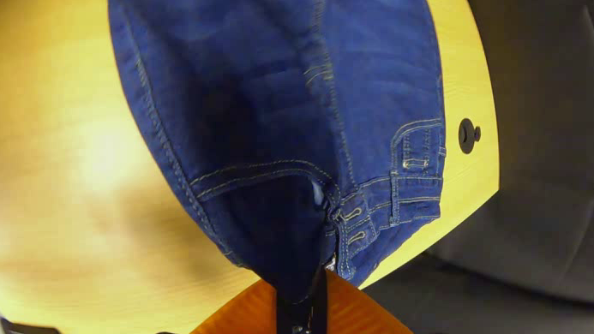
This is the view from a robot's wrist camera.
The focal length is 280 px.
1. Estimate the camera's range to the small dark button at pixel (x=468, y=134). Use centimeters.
32.8 cm
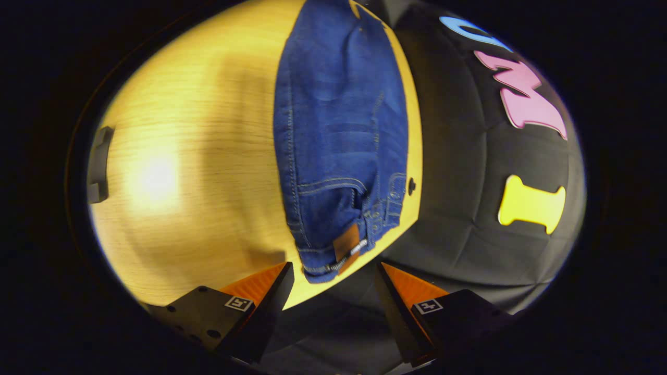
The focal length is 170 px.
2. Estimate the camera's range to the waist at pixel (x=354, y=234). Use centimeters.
17.2 cm
